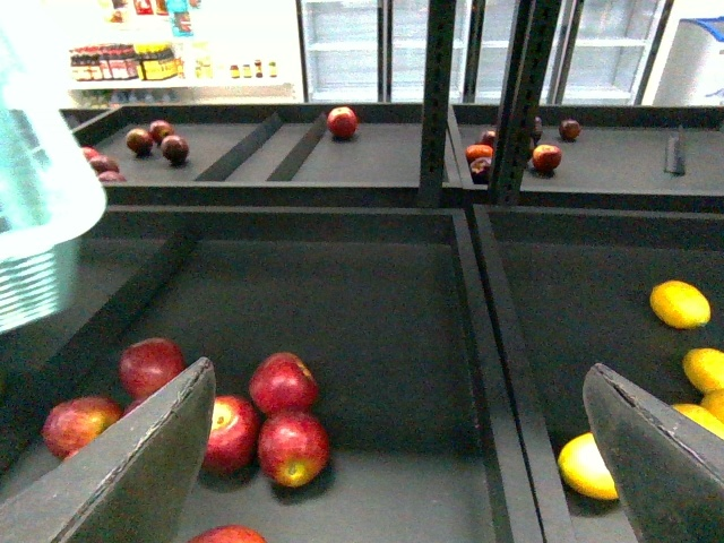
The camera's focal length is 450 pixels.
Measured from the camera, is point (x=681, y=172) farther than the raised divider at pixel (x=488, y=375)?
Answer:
yes
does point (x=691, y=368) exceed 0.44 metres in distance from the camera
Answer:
yes
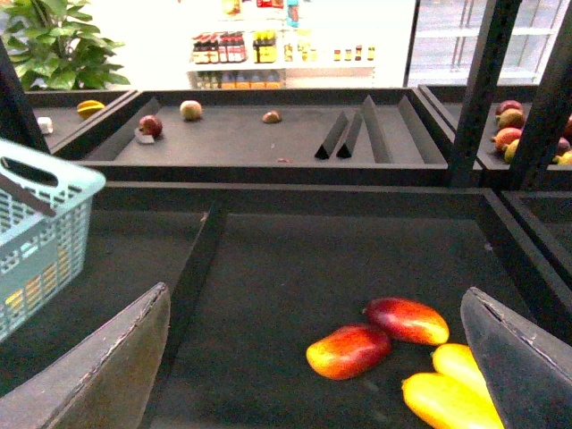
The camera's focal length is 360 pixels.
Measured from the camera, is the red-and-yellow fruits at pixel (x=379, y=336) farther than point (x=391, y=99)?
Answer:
no
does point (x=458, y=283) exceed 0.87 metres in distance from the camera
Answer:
no
